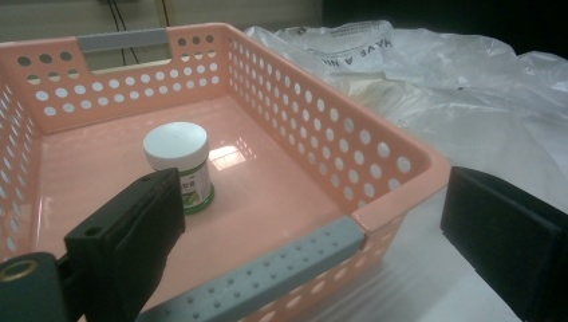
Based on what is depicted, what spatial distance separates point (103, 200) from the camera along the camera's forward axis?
0.219 m

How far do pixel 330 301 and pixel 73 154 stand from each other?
25.0 cm

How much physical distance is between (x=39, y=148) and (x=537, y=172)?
45.7 centimetres

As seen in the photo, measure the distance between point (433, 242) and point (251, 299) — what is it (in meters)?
0.164

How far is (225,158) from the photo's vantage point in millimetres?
262

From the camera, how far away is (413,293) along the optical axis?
172 millimetres

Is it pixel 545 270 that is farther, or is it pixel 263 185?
pixel 263 185

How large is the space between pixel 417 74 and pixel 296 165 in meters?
0.285

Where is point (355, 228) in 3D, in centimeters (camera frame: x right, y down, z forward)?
(2.6, 2.5, 10.4)

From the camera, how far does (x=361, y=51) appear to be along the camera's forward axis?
435mm

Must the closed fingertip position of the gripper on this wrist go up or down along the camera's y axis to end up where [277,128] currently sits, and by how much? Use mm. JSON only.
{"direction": "up", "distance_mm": 36}

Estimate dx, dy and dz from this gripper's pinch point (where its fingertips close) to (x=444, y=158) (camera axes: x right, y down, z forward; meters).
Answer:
(0.068, -0.007, 0.028)

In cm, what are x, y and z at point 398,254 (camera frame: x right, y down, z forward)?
(7.7, 6.2, 19.2)

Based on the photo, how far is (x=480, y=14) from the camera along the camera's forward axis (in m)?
1.021

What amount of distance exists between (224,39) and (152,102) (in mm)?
106

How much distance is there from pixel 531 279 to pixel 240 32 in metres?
0.293

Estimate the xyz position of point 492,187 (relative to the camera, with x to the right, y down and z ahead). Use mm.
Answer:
(54, 7, 75)

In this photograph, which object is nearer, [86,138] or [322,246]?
[322,246]

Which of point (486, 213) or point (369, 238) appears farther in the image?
point (369, 238)

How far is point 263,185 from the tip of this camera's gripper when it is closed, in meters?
0.128

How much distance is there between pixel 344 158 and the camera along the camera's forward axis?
0.649ft

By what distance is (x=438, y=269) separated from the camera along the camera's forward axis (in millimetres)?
185

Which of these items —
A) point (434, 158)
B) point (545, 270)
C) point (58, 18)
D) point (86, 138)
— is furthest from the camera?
point (58, 18)

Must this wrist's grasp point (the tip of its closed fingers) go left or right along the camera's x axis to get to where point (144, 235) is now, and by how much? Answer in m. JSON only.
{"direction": "left", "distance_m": 0.043}

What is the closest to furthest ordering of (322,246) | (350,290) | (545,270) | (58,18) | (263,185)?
(545,270)
(322,246)
(350,290)
(263,185)
(58,18)

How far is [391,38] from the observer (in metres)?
0.455

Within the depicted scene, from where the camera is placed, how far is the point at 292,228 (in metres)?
0.205
